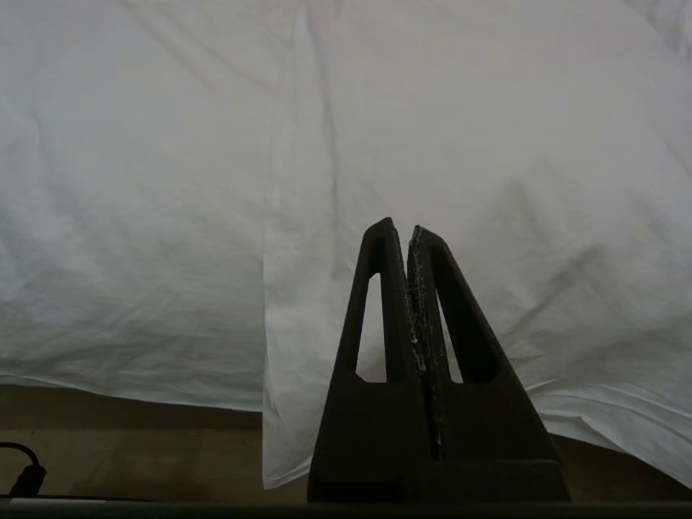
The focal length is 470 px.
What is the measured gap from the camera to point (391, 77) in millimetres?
379

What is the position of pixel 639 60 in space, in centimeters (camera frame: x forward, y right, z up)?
(37.5, 24.5, 16.7)

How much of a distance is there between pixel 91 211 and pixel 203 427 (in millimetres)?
546

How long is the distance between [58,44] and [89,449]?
0.631m

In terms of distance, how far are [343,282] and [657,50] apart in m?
0.343

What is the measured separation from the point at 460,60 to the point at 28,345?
0.429 metres

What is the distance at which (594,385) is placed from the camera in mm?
386

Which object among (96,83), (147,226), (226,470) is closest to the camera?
(147,226)

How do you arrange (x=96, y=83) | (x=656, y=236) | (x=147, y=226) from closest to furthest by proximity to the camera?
(x=656, y=236) < (x=147, y=226) < (x=96, y=83)

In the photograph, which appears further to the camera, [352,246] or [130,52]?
[130,52]

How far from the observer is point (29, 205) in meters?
0.373

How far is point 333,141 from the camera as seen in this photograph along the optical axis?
1.194 feet

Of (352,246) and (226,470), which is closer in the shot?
(352,246)

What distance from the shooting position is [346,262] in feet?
1.128

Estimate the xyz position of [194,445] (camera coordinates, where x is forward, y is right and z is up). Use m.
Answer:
(0.787, -0.252, -0.309)

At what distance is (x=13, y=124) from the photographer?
395 mm

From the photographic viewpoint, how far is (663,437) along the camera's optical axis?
36.4 cm

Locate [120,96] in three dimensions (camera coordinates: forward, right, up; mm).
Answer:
(411, -194, 140)

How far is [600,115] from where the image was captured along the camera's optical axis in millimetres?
334

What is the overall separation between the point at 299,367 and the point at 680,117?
34.7 centimetres

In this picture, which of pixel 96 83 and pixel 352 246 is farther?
pixel 96 83

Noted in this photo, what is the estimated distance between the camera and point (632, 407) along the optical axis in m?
0.380

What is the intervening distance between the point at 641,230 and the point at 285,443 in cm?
30.8
